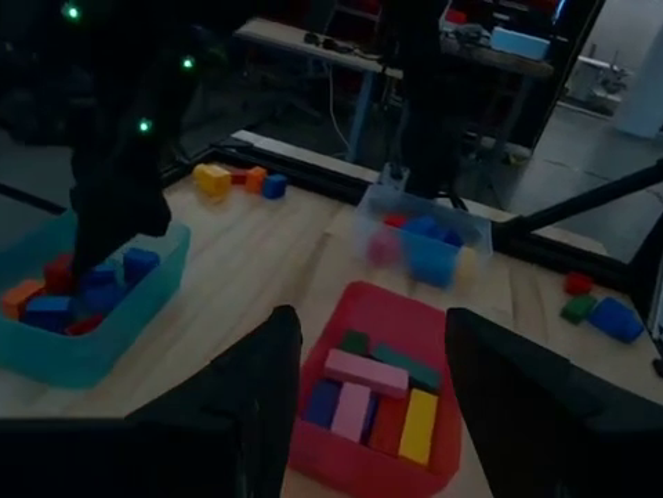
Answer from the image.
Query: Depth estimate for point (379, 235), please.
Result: 0.59 m
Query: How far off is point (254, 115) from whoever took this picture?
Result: 3.64 m
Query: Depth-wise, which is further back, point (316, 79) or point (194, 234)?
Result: point (316, 79)
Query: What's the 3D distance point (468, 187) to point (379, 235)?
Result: 2.76 m
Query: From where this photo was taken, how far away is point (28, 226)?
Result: 1.91 m
